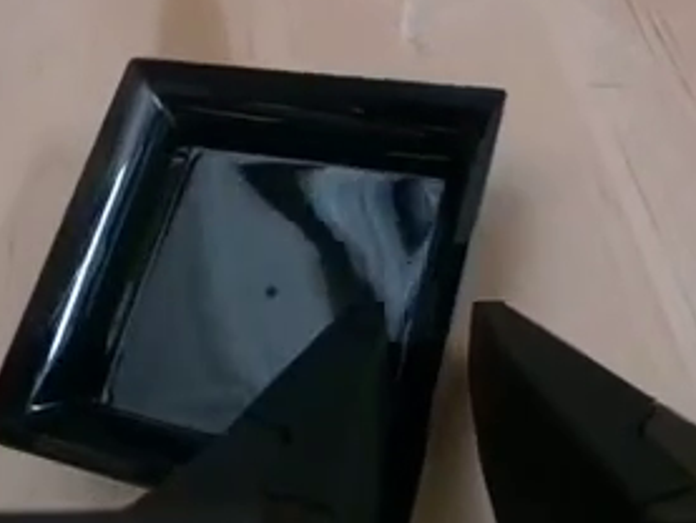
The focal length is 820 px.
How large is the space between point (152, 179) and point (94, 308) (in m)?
0.022

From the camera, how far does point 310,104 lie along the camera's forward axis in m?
0.120

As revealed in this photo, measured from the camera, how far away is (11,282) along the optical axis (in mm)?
147

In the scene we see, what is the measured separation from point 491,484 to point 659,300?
3.7 centimetres

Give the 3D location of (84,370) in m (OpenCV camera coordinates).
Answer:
(-0.039, 0.016, 0.124)

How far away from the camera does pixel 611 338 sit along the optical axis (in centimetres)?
11.1

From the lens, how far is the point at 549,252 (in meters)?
0.119

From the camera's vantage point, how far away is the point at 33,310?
123 mm

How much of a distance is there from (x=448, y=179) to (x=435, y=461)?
3.9 cm

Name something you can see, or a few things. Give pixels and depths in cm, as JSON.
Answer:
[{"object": "square black mini plate", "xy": [257, 277], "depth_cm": 12.2}]

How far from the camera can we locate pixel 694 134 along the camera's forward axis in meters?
0.118

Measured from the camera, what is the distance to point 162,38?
15.9cm

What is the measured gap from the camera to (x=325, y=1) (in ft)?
0.493

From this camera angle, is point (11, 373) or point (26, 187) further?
point (26, 187)

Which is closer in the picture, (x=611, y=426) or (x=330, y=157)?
(x=611, y=426)

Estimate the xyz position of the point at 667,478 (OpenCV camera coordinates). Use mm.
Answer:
(24, 16, 62)

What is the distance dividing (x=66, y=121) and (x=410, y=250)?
8.1 cm

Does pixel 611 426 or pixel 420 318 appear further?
pixel 420 318
